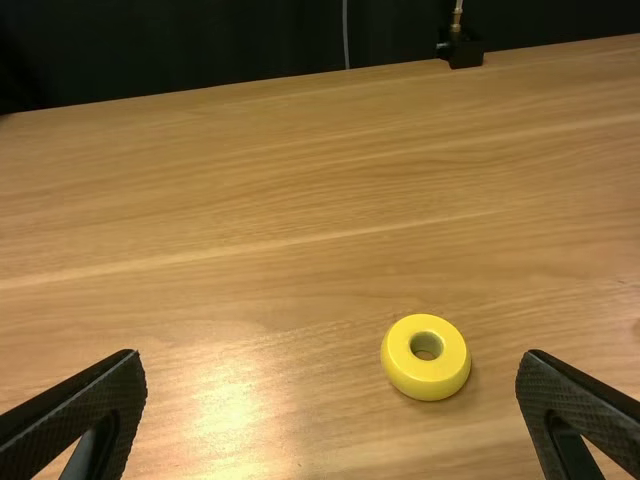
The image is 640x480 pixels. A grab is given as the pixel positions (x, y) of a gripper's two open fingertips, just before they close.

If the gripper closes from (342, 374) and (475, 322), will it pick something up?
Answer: Yes

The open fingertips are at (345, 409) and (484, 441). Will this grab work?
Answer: No

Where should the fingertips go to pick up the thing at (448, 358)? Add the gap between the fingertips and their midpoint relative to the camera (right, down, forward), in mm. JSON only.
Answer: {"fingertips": [[364, 349], [487, 381]], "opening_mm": 69, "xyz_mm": [56, 72, 220]}

